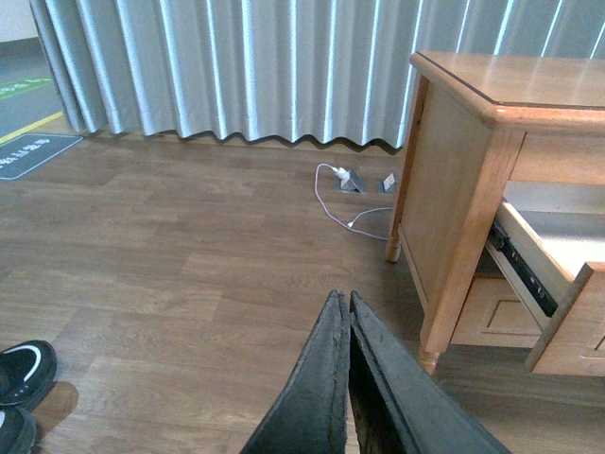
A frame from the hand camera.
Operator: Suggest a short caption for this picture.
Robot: Wooden desk with an open drawer
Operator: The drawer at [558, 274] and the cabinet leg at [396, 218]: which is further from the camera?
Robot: cabinet leg
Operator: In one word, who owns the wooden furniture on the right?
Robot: Unknown
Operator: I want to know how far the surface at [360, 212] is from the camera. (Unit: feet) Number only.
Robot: 4.1
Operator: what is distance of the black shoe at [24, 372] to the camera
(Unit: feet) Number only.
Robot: 2.0
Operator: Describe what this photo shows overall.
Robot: The photo looks across a brown wood-look floor toward a pale curtain hanging along the back. A wooden piece of furniture with a drawer pulled out stands on the right, and a white cable lies on the floor near it. Dark pointed shapes reach up from the bottom edge, and part of some dark footwear shows at the left.
